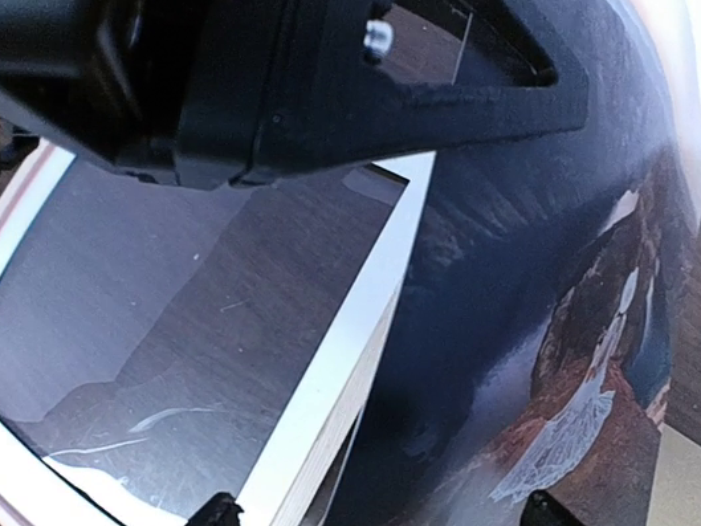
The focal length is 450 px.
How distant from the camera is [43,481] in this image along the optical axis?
0.800ft

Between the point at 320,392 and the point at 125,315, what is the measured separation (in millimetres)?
145

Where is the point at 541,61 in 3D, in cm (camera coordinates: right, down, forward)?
(3.9, -4.3, 8.2)

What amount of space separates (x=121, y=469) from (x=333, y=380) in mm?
158

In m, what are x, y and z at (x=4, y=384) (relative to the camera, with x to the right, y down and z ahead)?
(-0.266, 0.089, 0.265)

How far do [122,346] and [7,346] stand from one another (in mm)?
110

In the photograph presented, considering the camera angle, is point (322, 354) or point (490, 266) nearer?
point (490, 266)

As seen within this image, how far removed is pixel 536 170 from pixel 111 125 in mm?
82

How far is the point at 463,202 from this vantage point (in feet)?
0.28

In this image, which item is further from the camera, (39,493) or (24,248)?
(24,248)

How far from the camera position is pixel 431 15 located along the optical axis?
0.09 metres

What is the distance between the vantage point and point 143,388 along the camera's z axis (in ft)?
0.88

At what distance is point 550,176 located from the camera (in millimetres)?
95

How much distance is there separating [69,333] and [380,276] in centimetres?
22.7

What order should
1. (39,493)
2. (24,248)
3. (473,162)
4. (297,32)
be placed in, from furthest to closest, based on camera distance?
(24,248) → (39,493) → (473,162) → (297,32)

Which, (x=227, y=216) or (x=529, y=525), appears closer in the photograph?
(x=529, y=525)

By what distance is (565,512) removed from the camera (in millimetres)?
73

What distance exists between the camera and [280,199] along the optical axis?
12.26 inches

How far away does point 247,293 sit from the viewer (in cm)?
29.0

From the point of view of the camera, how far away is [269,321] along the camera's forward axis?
28.4 cm

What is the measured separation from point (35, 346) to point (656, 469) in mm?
469

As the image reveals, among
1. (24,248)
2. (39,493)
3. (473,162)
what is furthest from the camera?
(24,248)

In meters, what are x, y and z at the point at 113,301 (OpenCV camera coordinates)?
(-0.168, 0.026, 0.288)
